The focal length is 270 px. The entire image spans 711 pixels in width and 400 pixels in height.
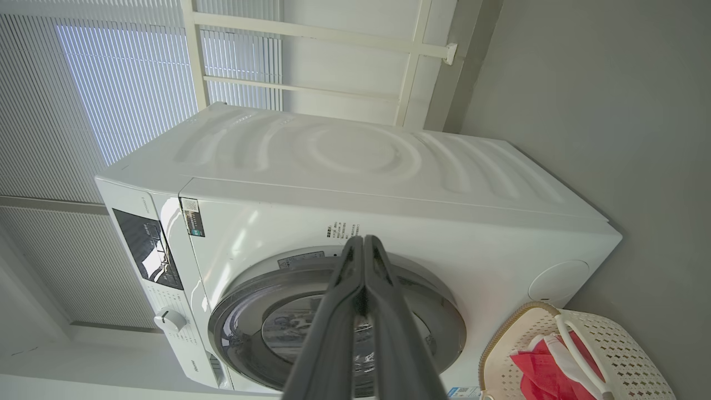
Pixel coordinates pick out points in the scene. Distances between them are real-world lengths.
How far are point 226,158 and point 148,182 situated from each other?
0.413 ft

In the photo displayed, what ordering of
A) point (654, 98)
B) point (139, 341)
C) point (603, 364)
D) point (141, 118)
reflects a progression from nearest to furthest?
1. point (603, 364)
2. point (654, 98)
3. point (141, 118)
4. point (139, 341)

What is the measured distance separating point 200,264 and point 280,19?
3.361 feet

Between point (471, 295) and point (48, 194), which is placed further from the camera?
point (48, 194)

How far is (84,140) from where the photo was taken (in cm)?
129.7

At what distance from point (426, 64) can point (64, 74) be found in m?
1.600

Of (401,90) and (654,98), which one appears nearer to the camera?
(654,98)

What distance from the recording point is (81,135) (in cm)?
128.6

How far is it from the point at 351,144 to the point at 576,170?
1.573ft

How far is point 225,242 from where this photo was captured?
433mm

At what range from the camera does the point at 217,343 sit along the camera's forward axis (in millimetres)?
479

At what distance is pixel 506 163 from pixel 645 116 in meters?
0.236

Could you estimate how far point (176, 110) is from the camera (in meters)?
1.243

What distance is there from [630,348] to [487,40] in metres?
0.992

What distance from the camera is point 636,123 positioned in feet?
1.452

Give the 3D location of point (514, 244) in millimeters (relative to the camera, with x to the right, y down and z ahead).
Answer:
(254, 72, 431)

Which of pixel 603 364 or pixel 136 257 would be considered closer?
pixel 603 364

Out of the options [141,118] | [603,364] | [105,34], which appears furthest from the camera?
[141,118]

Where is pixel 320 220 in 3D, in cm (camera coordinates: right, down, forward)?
(-5.1, 3.1, 40.6)

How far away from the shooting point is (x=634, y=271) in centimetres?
42.8

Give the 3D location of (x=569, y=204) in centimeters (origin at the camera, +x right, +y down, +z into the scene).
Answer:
(38.2, 0.9, 47.6)

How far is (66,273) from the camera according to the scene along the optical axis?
1.707 metres

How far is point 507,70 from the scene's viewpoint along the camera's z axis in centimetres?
84.9
